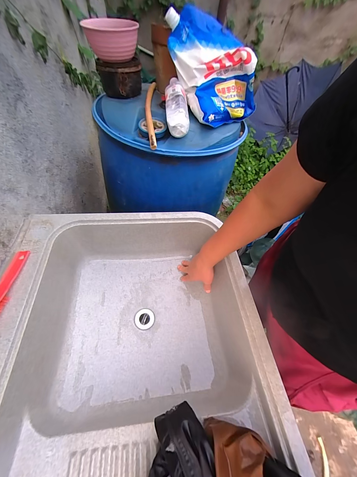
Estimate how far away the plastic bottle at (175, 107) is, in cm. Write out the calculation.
Edges: (173, 77), (179, 138)
Physical span ≈ 18.3 cm
Apparent span = √((179 - 173)² + (138 - 77)²) = 61 px
Focal length ≈ 190 px
Depth = focal length × physical span / apparent span = 190 × 18.3 / 61 = 57.0 cm
